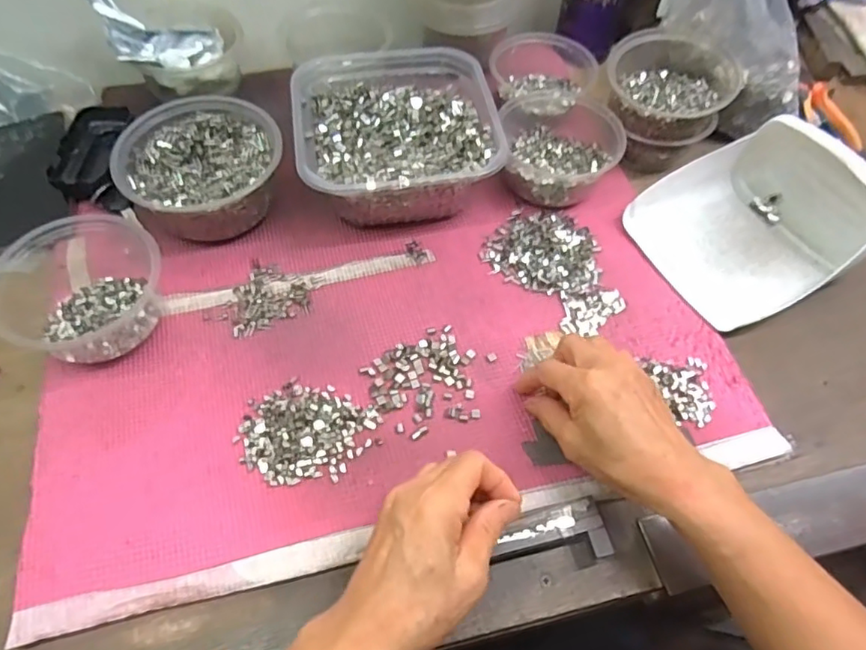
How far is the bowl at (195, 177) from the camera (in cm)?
51.4
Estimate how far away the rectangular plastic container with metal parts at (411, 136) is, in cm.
53.6
